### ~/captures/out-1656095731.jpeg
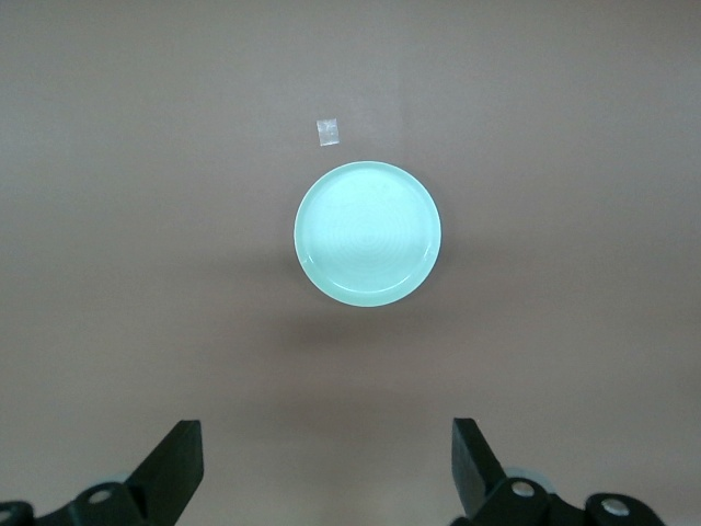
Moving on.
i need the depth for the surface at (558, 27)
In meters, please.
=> 0.493 meters.
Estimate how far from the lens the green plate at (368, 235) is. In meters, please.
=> 0.547 meters.
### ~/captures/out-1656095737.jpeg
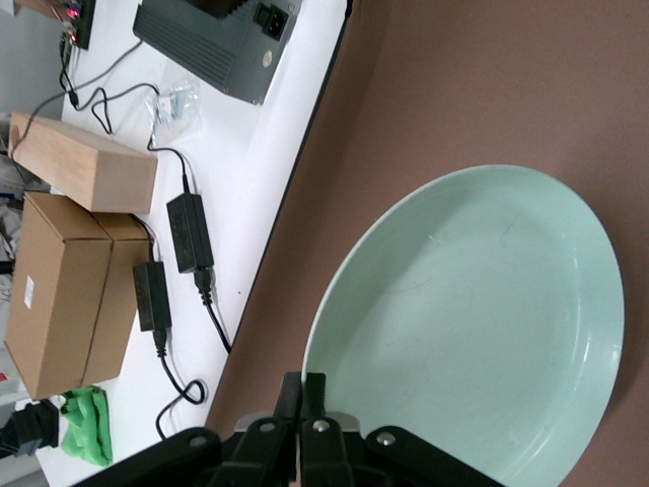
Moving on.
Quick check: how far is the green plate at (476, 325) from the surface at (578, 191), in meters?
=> 0.161 meters.
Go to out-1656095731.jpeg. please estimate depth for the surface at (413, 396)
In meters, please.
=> 0.595 meters.
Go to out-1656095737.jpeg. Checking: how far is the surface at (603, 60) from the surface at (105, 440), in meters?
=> 0.893 meters.
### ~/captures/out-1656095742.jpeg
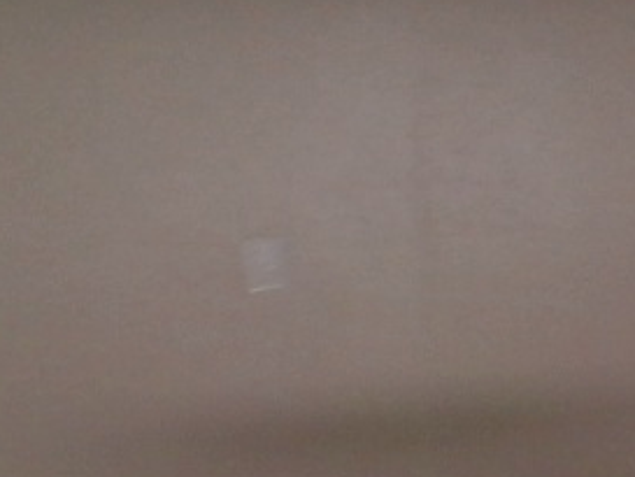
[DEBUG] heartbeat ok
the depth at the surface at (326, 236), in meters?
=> 0.539 meters.
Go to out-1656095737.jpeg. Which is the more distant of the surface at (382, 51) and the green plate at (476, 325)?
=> The surface at (382, 51).
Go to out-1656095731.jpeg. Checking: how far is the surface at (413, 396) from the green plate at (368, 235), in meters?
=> 0.238 meters.
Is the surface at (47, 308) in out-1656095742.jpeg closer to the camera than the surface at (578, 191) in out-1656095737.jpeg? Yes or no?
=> No.
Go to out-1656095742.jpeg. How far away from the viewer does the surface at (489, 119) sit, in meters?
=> 0.532 meters.
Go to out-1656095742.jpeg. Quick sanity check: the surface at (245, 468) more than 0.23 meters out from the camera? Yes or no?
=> Yes.
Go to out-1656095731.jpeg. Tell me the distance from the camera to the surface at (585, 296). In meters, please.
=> 0.562 meters.
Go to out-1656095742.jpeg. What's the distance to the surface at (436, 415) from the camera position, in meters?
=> 0.528 meters.
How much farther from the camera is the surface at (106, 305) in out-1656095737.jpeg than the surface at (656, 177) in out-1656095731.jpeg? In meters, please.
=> 0.086 meters.
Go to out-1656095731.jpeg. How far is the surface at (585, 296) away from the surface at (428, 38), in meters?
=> 0.384 meters.
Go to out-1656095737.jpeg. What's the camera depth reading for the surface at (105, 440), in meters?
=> 0.718 meters.
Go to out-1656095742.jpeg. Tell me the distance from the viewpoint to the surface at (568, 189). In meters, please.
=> 0.526 meters.
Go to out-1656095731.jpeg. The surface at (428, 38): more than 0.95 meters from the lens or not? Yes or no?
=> No.
